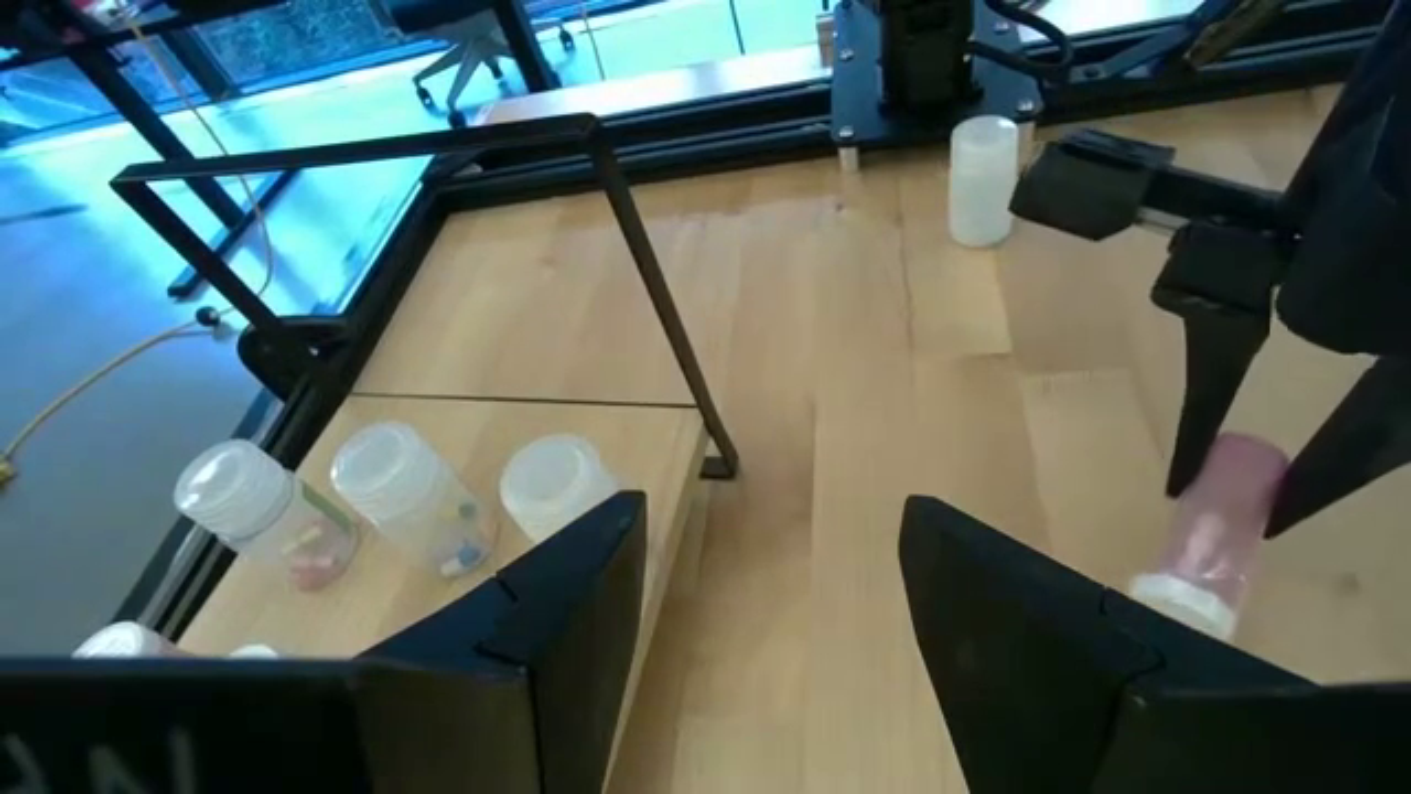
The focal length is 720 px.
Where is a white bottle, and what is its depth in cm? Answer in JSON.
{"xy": [243, 495], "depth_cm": 25.6}
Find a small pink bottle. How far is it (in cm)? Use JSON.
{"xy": [1193, 592], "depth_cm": 20.7}
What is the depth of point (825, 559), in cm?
29.4
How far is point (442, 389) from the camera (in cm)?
42.0
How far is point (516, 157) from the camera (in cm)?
55.1
